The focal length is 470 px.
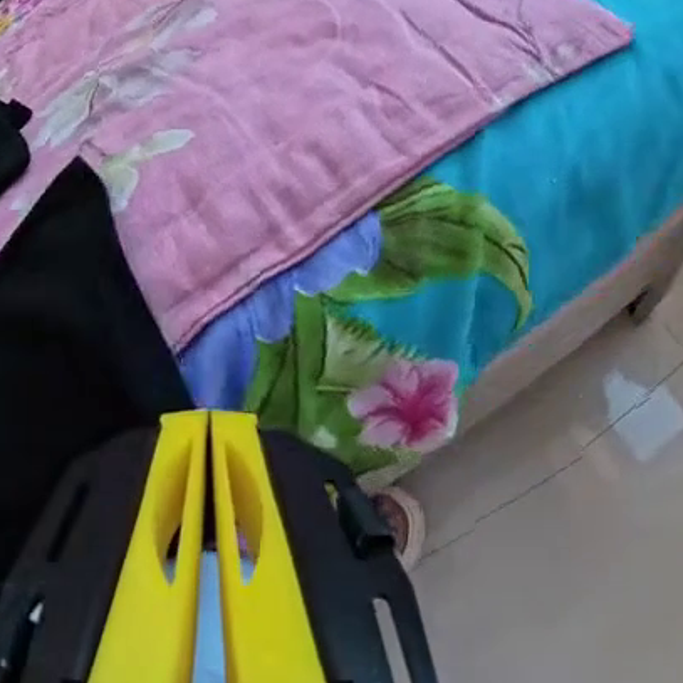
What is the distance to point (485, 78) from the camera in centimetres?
20.8

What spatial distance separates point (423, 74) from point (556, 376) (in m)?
0.59

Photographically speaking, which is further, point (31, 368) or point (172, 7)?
point (172, 7)

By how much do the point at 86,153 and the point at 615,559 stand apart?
0.76 meters

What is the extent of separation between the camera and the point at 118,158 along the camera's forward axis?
25.7 cm

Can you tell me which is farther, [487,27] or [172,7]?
[172,7]

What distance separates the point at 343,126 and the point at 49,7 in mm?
653

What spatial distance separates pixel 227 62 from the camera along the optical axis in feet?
0.91

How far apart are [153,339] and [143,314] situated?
0.01m

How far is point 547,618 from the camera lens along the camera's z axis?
560mm

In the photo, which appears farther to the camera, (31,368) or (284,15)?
(284,15)

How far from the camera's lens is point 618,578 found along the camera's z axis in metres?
0.56

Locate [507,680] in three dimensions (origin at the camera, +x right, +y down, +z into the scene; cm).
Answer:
(26.0, 44.2, 53.4)

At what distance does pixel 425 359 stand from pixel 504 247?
0.209ft

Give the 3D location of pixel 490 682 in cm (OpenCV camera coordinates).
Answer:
(23.6, 44.6, 53.6)

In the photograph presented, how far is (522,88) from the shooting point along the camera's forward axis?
207 millimetres

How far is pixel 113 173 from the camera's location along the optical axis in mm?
250

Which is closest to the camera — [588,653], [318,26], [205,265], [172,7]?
[205,265]

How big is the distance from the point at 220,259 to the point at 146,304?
0.134 ft

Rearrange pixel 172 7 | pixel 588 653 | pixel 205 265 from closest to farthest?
pixel 205 265
pixel 172 7
pixel 588 653

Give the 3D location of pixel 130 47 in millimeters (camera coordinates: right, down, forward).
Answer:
(-160, -259, 337)

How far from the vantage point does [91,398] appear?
0.21m

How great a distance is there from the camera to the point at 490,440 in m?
0.68
